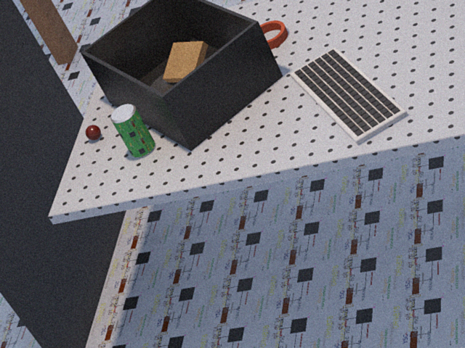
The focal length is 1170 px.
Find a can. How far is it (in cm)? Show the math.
Location: (133, 130)
Edge pixels: (119, 106), (146, 154)
Apparent size = sqrt((146 - 119)^2 + (154 - 106)^2) = 55 px
Real size: about 13.3 cm
Depth = focal length * real size / apparent size = 1170 * 13.3 / 55 = 282.9 cm
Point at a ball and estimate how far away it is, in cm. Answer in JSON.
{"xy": [93, 132], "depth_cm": 292.6}
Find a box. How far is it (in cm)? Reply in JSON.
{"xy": [184, 59], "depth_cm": 292.1}
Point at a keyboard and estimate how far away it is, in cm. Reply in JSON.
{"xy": [348, 96], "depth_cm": 265.5}
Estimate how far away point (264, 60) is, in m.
2.793
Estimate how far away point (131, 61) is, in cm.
304.5
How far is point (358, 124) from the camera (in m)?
2.564
